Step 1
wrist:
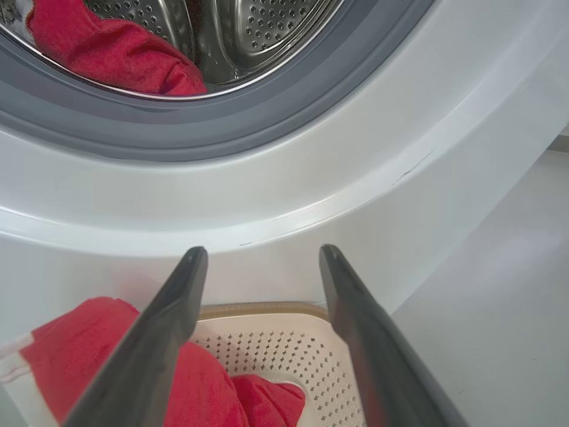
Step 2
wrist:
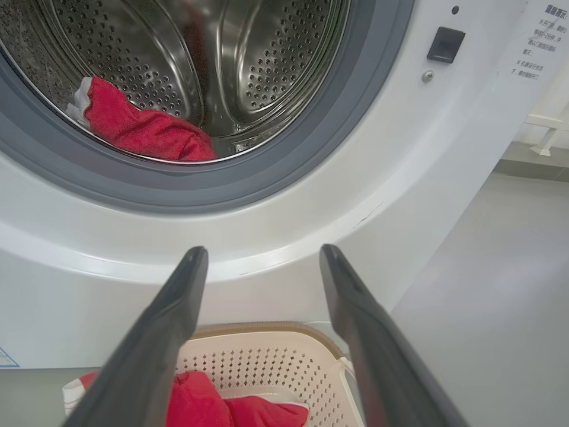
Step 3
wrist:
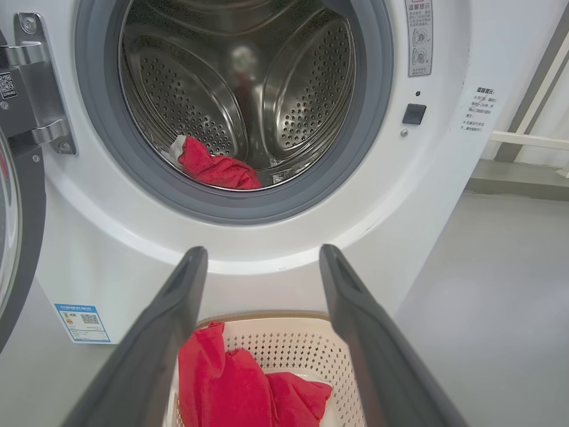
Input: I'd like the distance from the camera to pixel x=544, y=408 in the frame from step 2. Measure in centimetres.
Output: 49.9
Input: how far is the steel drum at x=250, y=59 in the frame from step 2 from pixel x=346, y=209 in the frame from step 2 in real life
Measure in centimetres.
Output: 32.5
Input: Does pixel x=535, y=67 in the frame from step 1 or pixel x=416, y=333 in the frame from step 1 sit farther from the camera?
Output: pixel x=416, y=333 in the frame from step 1
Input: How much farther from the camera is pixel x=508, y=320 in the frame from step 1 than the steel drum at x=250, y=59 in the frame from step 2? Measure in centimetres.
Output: 9.0
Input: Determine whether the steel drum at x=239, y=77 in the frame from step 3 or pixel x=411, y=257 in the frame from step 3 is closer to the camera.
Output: pixel x=411, y=257 in the frame from step 3
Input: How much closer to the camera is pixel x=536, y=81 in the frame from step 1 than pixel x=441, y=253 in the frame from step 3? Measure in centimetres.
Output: 70.1
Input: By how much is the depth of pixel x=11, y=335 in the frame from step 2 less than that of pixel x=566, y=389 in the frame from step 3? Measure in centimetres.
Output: 27.4
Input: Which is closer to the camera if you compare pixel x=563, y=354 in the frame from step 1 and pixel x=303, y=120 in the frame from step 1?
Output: pixel x=303, y=120 in the frame from step 1
